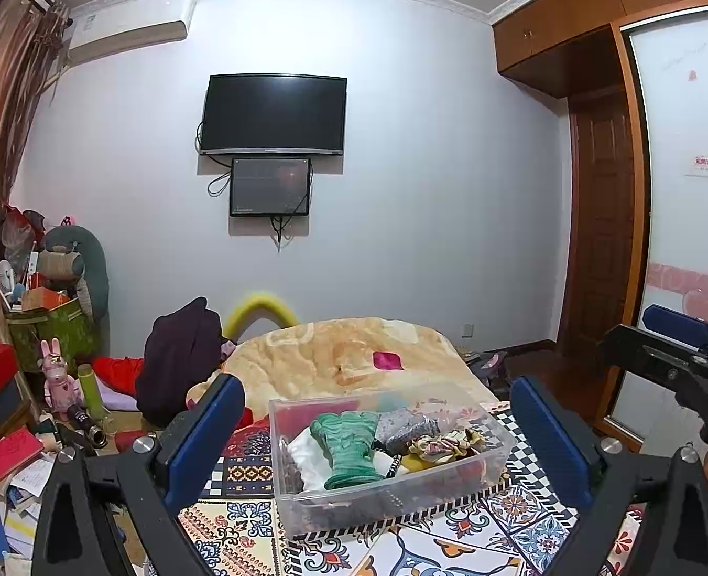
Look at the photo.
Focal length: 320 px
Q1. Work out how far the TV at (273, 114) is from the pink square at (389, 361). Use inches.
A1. Looks like 50.6 in.

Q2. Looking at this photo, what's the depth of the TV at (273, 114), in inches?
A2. It's roughly 55.4 in from the lens.

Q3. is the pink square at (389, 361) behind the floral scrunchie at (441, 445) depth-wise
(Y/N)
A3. Y

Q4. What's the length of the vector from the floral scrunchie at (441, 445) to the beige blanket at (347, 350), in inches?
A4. The distance is about 24.7 in.

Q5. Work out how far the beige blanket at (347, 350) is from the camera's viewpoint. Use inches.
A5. 36.4 in.

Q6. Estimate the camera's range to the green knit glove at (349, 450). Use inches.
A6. Its depth is about 11.4 in.

